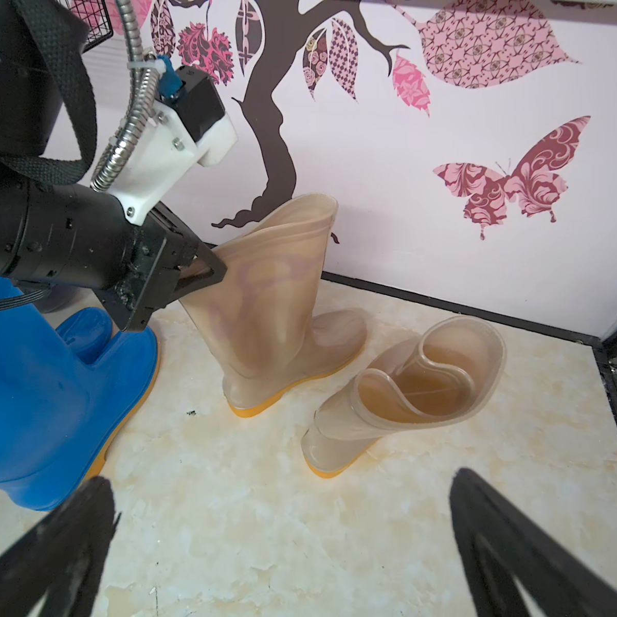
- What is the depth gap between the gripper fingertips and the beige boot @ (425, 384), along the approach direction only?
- 14.2 cm
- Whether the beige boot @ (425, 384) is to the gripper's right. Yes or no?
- yes
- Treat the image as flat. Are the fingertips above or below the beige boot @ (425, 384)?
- below
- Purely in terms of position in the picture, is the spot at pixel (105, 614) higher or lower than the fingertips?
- lower
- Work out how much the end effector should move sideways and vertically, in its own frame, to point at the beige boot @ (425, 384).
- 10.6 cm right; 8.2 cm down
